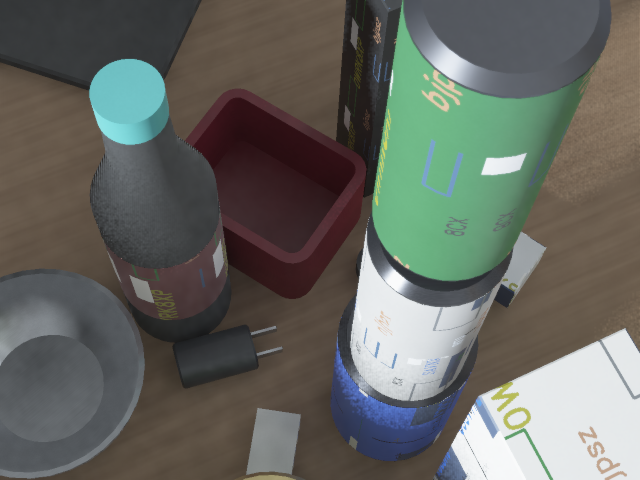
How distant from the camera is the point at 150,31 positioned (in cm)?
72.9

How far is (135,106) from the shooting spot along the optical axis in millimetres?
455

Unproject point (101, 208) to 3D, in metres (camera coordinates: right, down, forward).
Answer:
(-0.100, -0.014, 0.527)

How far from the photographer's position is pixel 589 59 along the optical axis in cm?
28.5

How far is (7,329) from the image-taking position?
64.8 cm

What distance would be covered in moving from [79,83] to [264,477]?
1.013ft

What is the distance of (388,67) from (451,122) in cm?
26.8

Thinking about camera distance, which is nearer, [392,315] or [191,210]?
[392,315]

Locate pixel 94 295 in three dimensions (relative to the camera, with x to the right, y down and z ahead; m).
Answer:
(-0.125, 0.031, 0.637)

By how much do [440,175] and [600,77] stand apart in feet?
1.44

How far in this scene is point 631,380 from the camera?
432 millimetres

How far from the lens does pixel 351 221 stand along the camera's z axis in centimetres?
67.2

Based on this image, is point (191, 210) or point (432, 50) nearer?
point (432, 50)

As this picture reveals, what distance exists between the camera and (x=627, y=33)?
29.42 inches

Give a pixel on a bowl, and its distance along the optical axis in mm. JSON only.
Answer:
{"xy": [63, 371], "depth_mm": 646}

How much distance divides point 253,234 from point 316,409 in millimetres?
106

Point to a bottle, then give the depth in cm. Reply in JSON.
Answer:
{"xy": [157, 208], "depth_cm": 51.2}

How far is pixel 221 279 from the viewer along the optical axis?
2.023 feet

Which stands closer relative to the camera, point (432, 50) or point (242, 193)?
point (432, 50)
